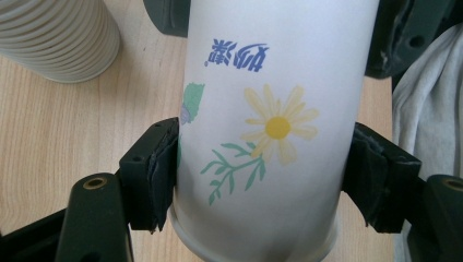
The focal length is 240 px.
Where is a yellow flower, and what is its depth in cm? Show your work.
Position in the image: (282, 119)
Endpoints: (247, 122), (314, 126)
Size in pixels = sqrt((314 - 247)**2 + (126 - 122)**2) = 67 px
Real size ~ 1.9 cm
Depth = focal length * real size / size in pixels = 240 * 1.9 / 67 = 6.8 cm
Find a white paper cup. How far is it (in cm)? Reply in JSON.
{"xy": [60, 37], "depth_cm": 13.2}
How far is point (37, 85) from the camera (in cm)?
17.8
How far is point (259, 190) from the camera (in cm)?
7.0
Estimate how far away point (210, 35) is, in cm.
6.5
